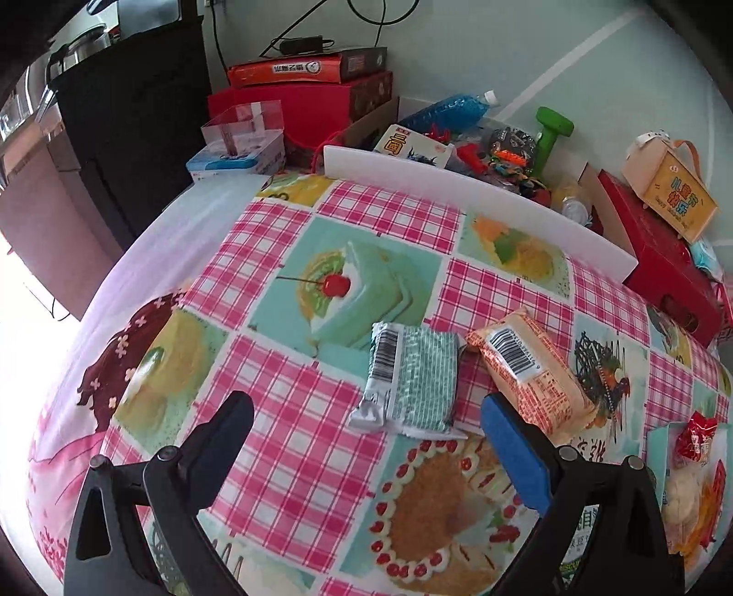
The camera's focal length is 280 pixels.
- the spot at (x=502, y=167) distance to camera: 0.35 m.
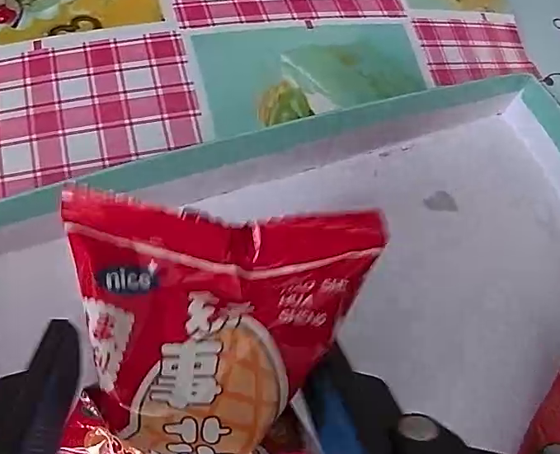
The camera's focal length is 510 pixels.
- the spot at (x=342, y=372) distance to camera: 0.10 m.
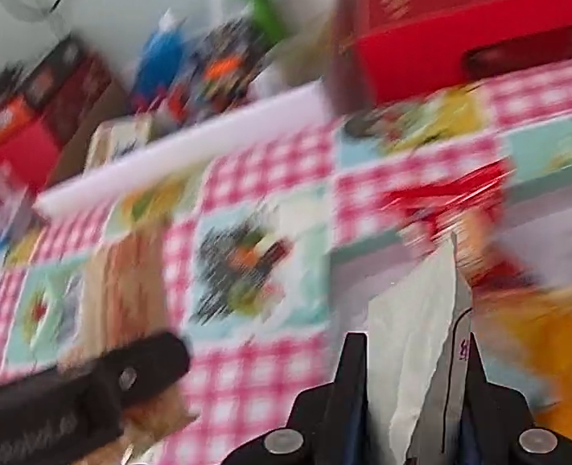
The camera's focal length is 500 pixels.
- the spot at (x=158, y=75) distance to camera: 0.70 m.
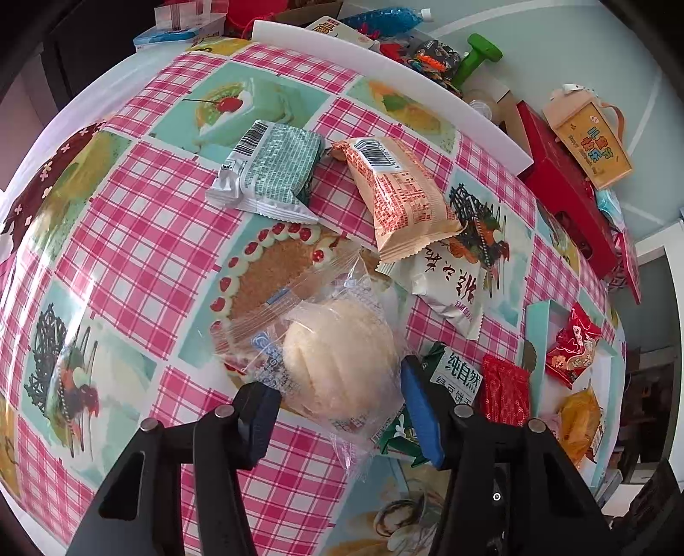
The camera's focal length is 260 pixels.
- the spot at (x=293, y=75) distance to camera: 0.18 m.
